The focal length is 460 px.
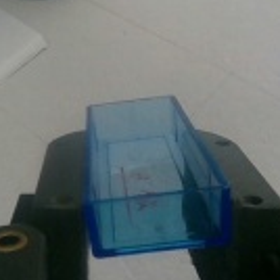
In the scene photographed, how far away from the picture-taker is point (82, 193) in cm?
8.1

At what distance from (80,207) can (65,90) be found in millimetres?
172

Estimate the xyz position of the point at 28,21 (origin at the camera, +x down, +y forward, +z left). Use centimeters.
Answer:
(-7.3, 27.5, 6.9)

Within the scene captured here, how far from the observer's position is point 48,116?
0.23 m

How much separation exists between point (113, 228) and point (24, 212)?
1.7cm

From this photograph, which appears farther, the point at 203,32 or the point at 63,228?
the point at 203,32

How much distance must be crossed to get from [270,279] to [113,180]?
1.26 inches

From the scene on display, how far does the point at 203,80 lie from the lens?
240mm

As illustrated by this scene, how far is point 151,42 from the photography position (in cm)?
25.8

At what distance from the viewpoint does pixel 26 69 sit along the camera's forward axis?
9.93 inches

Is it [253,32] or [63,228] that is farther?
[253,32]

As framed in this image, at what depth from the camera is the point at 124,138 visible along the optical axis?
111 millimetres

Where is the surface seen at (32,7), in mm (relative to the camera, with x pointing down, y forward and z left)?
(-84, 283, 69)

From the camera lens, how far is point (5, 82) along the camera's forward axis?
0.25m

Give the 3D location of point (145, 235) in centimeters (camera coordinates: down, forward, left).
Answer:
(1.6, 7.8, -0.1)

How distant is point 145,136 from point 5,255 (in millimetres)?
54

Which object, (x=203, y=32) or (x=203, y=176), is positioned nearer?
(x=203, y=176)

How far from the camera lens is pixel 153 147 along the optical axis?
103 mm

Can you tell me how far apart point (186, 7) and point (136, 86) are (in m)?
0.07

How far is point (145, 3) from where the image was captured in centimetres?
27.8

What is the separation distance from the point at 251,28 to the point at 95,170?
19.5 centimetres
